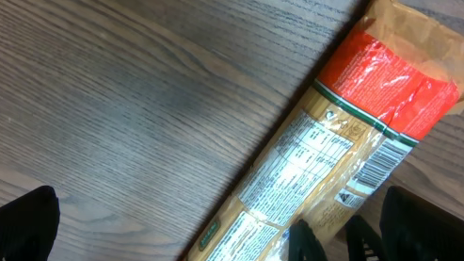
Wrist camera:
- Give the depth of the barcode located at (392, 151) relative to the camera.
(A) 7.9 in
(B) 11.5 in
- (A)
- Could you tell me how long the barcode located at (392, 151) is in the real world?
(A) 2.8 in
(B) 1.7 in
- (B)
